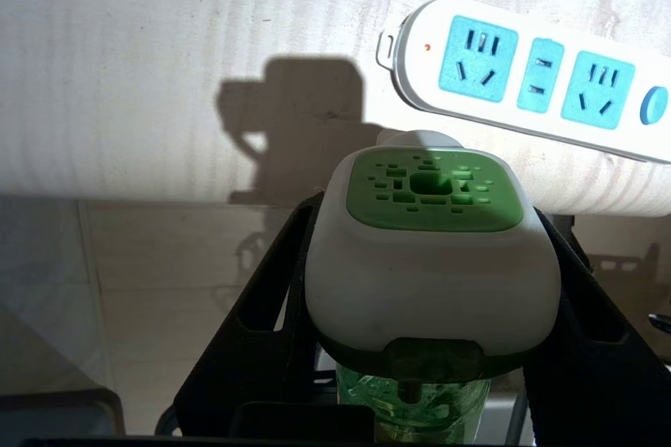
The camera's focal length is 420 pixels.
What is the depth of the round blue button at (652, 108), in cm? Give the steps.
True span ≈ 1.9 cm
Opposite edges: (647, 124), (660, 86)
Apparent span = √((660 − 647)² + (124 − 86)²) = 40 px
Depth = focal length × true span / apparent span = 420 × 1.9 / 40 = 19.9 cm
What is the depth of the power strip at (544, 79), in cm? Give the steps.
True span ≈ 5.1 cm
Opposite edges: (532, 134), (557, 26)
Apparent span = √((557 − 532)² + (134 − 26)²) = 111 px
Depth = focal length × true span / apparent span = 420 × 5.1 / 111 = 19.3 cm
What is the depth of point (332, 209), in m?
0.09
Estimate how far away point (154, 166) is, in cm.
22.3
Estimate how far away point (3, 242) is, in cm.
95.5
